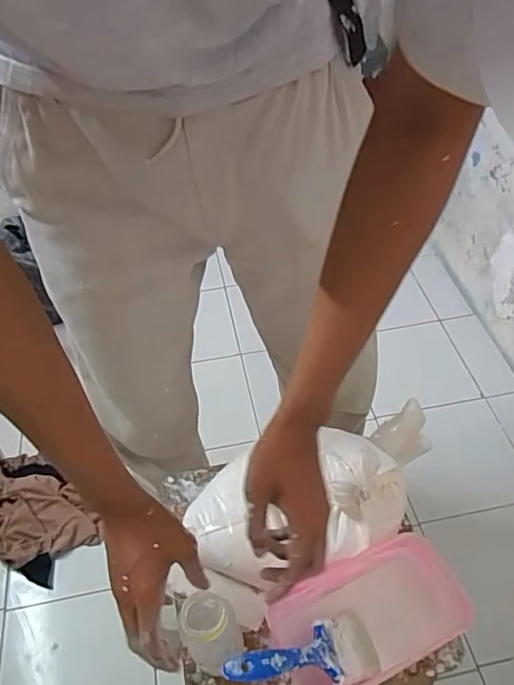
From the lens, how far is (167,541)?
47.2 centimetres

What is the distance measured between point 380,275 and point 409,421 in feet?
1.12

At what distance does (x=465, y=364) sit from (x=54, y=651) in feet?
4.06

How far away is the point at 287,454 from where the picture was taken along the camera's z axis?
0.44 m

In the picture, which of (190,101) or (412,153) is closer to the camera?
(412,153)

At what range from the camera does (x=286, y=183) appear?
53.2 centimetres

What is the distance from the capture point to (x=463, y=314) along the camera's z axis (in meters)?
1.60

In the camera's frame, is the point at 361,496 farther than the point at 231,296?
No

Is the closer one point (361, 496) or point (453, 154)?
point (453, 154)

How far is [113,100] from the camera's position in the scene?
46.6cm

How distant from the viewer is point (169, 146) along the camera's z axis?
0.48 meters

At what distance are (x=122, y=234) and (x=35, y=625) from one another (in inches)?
35.16

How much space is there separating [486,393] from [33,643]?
1241 mm

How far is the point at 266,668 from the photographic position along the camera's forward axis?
42.6 cm

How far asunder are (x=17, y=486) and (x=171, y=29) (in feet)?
3.80

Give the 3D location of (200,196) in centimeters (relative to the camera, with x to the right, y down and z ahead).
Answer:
(-5.3, -13.6, 52.5)

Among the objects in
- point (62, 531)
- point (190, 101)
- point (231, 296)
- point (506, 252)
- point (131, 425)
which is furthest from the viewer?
point (231, 296)

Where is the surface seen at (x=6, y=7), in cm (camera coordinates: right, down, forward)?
(-11.7, -15.5, 27.1)

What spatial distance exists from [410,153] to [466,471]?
1115 millimetres

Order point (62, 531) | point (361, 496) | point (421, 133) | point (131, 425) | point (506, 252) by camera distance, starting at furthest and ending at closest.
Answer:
1. point (506, 252)
2. point (62, 531)
3. point (131, 425)
4. point (361, 496)
5. point (421, 133)

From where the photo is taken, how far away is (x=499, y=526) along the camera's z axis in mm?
1141

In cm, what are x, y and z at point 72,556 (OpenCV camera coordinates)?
(-40.8, 47.5, 112.8)

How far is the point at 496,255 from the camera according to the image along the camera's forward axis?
57.78 inches
